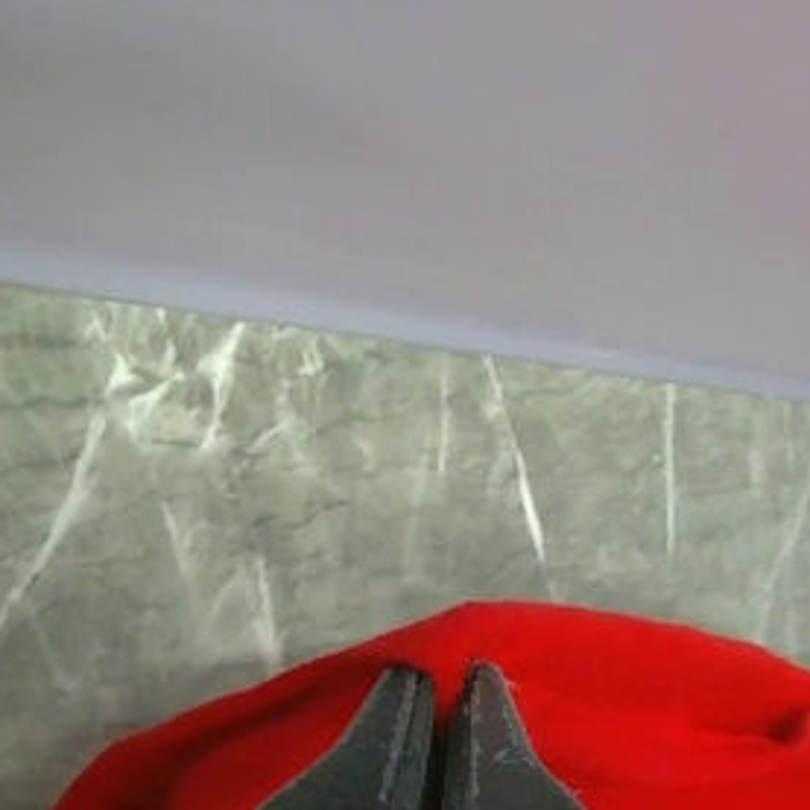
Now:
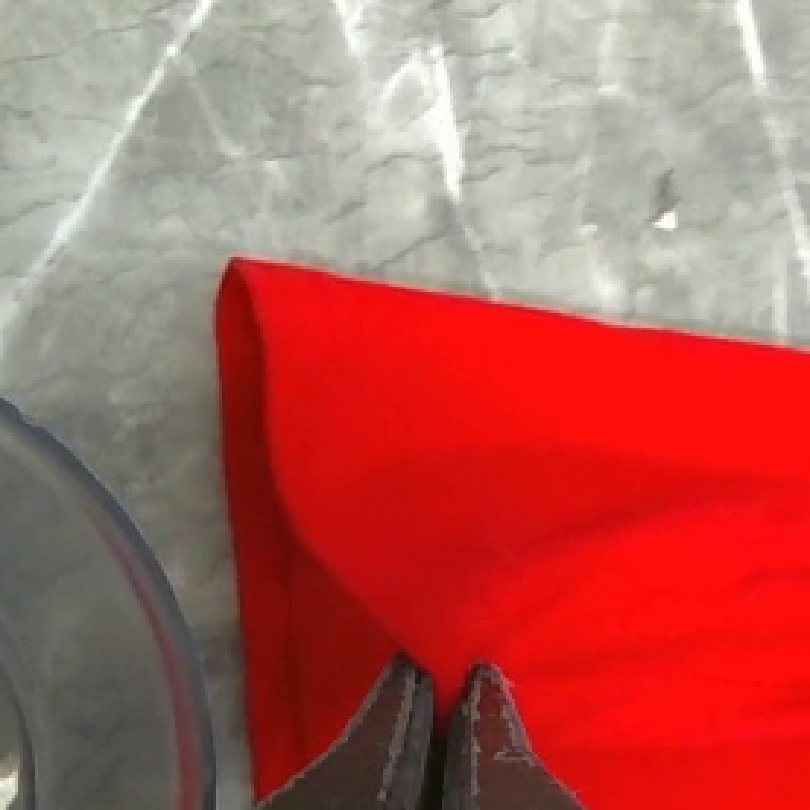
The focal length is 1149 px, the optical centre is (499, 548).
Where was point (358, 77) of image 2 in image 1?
[188, 598]
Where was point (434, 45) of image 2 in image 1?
[257, 559]
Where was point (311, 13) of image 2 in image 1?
[146, 543]
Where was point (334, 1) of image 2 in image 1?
[167, 530]
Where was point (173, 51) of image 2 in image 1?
[16, 596]
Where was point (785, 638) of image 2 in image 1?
out of view
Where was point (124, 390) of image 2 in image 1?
out of view
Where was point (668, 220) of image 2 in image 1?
hidden
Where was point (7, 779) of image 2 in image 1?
out of view
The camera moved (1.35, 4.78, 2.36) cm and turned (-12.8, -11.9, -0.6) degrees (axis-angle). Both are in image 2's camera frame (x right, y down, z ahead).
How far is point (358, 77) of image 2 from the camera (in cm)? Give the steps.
In image 1: (188, 598)
Lens distortion: small
With the camera's turn undone = (188, 598) rotated by (12.8, 11.9, 0.6) degrees = (433, 339)
Shift in y = 339 − 77 = 262 px
Pixels from centre = 339 − 548 = -209 px
Depth = (focal length × move down − pixels from centre × move ahead) / shift = (1149 × 4.78 − (-209) × 2.36) / 262 = (5492.22 − (-493.24)) / 262 = 5985.46 / 262 = 22.8 cm
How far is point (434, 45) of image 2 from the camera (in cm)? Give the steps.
In image 1: (257, 559)
Lens distortion: small
With the camera's turn undone = (257, 559) rotated by (12.8, 11.9, 0.6) degrees = (499, 299)
Shift in y = 299 − 45 = 254 px
Pixels from centre = 299 − 548 = -249 px
Depth = (focal length × move down − pixels from centre × move ahead) / shift = (1149 × 4.78 − (-249) × 2.36) / 254 = (5492.22 − (-587.64)) / 254 = 6079.86 / 254 = 23.9 cm
